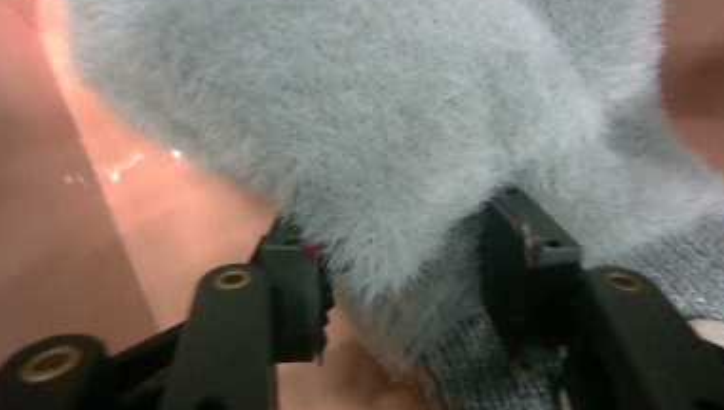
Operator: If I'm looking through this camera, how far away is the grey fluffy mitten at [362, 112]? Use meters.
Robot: Looks like 0.079 m.
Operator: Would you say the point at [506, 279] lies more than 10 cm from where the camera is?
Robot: no
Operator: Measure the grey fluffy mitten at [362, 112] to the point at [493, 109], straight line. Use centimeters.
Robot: It comes to 2.8 cm.
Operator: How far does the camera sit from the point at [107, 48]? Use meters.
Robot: The point at [107, 48] sits about 0.076 m away.
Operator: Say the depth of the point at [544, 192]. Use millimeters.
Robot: Maybe 87 mm.
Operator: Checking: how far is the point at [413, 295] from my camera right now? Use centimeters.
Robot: 8.3 cm or so.
